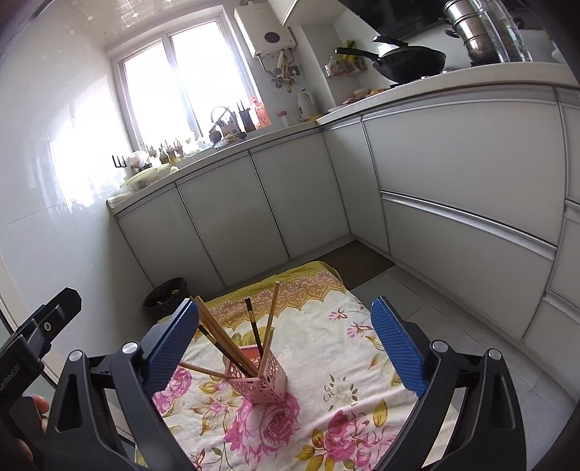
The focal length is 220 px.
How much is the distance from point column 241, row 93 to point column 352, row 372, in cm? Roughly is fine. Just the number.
189
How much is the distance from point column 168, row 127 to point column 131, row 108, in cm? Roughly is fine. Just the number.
43
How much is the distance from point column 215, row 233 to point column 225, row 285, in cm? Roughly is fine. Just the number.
31
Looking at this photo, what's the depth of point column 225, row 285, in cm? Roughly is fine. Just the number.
124
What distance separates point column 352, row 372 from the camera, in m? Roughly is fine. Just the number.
0.34
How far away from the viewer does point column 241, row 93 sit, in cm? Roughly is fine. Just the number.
150
